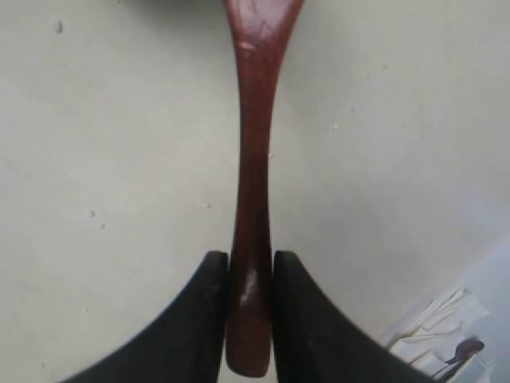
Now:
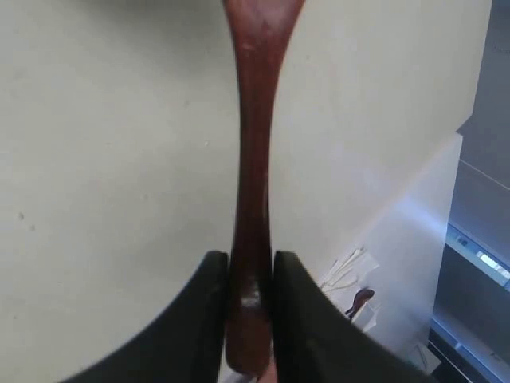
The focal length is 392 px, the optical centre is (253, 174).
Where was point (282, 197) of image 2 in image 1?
[359, 220]
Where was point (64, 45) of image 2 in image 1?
[129, 55]
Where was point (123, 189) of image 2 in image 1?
[186, 196]
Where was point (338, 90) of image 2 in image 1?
[425, 103]
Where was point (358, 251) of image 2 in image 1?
[461, 293]
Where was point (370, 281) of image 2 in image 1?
[479, 330]
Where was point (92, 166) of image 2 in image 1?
[155, 171]
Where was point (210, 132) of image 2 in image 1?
[274, 143]
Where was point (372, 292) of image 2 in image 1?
[482, 344]
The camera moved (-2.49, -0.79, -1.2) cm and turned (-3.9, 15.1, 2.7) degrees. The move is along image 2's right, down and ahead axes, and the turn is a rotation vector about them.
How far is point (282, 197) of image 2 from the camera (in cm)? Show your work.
In image 1: (359, 220)
Lens distortion: small
Without the rotation = (359, 220) rotated by (3.9, -15.1, -2.7) degrees = (254, 189)
Parallax in x = 254 - 282 = -28 px
Pixels from centre = 254 - 253 = 1 px
Depth = (focal length * move right - pixels from centre * move ahead) / parallax = (392 * (-2.49) - 1 * (-1.2)) / (-28) = (-976.08 - (-1.2)) / (-28) = -974.88 / (-28) = 34.8 cm
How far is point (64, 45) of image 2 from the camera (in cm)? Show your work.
In image 1: (129, 55)
Lens distortion: small
Without the rotation = (129, 55) rotated by (3.9, -15.1, -2.7) degrees = (-11, 16)
Parallax in x = -11 - 64 = -75 px
Pixels from centre = -11 - 253 = -264 px
Depth = (focal length * move right - pixels from centre * move ahead) / parallax = (392 * (-2.49) - (-264) * (-1.2)) / (-75) = (-976.08 - 316.8) / (-75) = -1292.88 / (-75) = 17.2 cm
